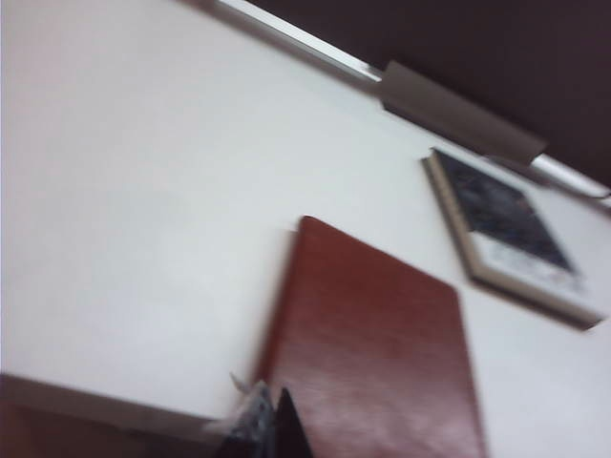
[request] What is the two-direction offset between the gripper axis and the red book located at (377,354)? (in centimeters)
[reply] Right: 4.7cm and down: 11.8cm
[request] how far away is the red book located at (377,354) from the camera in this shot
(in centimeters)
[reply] Around 26.8cm
